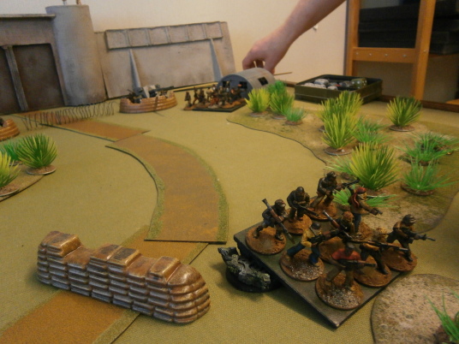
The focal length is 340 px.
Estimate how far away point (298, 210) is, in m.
0.217
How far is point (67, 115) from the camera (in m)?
0.701
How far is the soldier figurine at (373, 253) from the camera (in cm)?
19.0
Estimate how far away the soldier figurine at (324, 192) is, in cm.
24.1
